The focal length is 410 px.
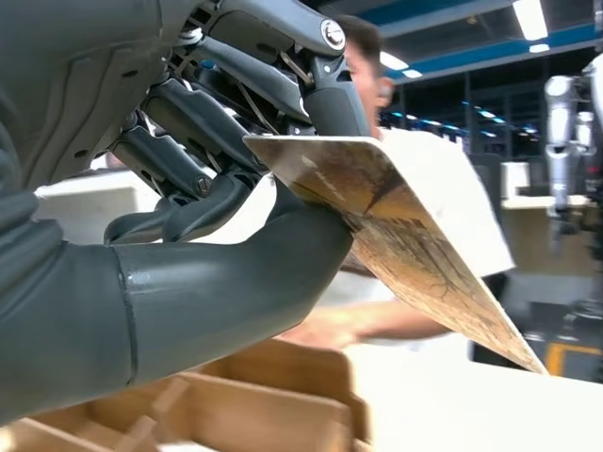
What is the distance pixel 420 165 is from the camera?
0.760 metres

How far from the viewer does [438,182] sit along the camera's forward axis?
74.9 cm

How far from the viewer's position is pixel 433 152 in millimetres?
774

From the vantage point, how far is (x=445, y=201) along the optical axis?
736mm

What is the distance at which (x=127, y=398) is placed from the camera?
0.256m

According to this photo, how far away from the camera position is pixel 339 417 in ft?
0.599

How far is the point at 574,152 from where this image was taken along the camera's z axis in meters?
1.698

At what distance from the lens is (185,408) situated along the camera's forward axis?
225mm
